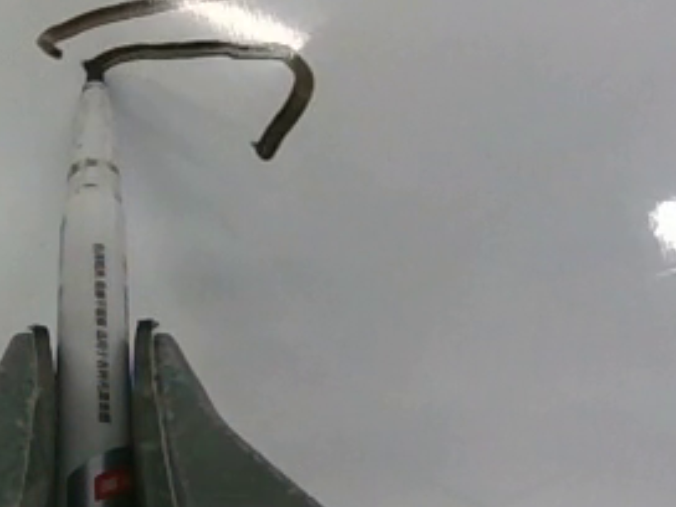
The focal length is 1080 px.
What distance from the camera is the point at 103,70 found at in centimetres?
18.2

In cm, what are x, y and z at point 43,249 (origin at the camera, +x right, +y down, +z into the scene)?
(-5.6, -0.1, 19.9)

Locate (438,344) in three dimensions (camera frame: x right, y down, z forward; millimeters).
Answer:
(16, 16, 193)

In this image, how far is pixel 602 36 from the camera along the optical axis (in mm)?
169

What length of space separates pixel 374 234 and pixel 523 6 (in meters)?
0.044

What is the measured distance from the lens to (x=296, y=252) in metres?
0.191

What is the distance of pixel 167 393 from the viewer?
0.115 metres

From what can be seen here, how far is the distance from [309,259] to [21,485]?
0.106 metres

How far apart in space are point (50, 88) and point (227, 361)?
60mm

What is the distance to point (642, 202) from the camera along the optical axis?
0.178 metres

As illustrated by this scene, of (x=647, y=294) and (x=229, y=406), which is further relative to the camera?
(x=229, y=406)

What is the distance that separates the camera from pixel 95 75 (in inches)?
7.18

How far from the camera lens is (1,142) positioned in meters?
0.190

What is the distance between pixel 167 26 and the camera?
17.7cm

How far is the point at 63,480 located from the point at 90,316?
0.043m

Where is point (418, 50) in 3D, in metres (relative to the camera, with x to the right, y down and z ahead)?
(0.012, -0.032, 0.173)

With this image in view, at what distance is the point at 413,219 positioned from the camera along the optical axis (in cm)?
18.5

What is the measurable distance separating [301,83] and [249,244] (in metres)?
0.031

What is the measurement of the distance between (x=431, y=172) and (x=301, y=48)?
2.9 centimetres
